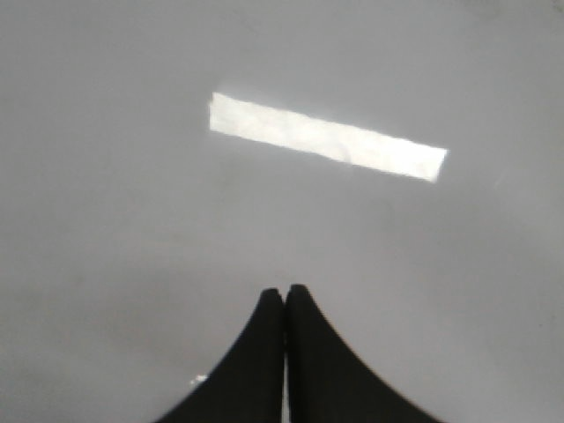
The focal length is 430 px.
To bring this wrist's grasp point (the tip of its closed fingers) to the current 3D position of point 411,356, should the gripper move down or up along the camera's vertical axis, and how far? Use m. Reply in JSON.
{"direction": "down", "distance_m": 0.037}

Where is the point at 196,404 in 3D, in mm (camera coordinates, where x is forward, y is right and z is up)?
(66, -14, -31)

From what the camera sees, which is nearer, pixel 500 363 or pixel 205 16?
pixel 500 363

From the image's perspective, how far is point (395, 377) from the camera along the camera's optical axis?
0.623 ft

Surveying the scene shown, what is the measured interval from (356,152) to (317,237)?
50 millimetres

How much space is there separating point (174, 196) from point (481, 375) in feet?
0.53

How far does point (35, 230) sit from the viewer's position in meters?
0.19

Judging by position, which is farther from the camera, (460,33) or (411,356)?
(460,33)

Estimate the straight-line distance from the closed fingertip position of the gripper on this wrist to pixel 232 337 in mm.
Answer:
80

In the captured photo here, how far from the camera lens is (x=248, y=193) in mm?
209

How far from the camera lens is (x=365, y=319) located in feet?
0.64

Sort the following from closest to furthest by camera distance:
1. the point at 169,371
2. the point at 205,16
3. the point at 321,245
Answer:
1. the point at 169,371
2. the point at 321,245
3. the point at 205,16

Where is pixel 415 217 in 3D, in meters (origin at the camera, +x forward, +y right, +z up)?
(0.213, 0.064, -0.007)

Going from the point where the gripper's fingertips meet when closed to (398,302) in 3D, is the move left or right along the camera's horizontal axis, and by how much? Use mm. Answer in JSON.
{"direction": "right", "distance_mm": 51}

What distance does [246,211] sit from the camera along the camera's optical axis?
20.6 centimetres

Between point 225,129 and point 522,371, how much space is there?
0.18m

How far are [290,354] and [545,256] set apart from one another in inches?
6.90

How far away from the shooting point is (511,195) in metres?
0.22

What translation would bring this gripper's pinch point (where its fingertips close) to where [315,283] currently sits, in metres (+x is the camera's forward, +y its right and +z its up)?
(0.081, 0.013, -0.005)

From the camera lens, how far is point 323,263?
20.2 cm

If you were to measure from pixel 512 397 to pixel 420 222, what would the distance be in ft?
0.28

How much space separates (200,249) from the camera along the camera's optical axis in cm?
19.8

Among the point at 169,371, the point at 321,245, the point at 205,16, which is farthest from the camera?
the point at 205,16

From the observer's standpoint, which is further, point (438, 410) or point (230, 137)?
point (230, 137)

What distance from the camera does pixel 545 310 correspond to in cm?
20.5

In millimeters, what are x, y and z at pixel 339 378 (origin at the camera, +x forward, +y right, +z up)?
(73, 9, -30)

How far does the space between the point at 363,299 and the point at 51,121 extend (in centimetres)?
16.9
